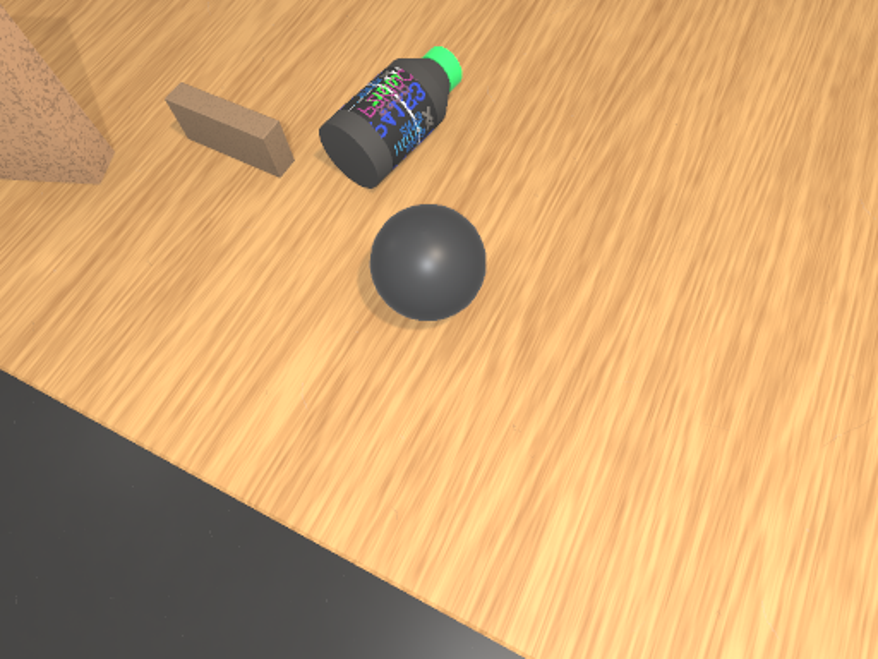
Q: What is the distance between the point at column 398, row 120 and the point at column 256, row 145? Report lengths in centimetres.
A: 9.8
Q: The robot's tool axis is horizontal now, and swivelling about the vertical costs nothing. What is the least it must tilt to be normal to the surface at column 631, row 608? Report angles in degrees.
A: 90
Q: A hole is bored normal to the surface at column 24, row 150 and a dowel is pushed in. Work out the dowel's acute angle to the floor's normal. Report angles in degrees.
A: 90
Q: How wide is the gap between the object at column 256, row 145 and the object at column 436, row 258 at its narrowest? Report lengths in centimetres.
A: 11.1
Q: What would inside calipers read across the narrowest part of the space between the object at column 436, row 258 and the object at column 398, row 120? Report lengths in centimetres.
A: 4.7
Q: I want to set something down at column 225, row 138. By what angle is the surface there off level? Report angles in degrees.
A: 90
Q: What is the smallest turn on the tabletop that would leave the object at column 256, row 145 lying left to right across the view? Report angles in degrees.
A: 29
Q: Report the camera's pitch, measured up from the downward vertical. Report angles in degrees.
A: 26
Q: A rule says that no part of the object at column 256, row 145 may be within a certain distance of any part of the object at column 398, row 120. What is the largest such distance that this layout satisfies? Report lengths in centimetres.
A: 2.6
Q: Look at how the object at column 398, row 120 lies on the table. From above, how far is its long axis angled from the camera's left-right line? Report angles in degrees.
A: 52
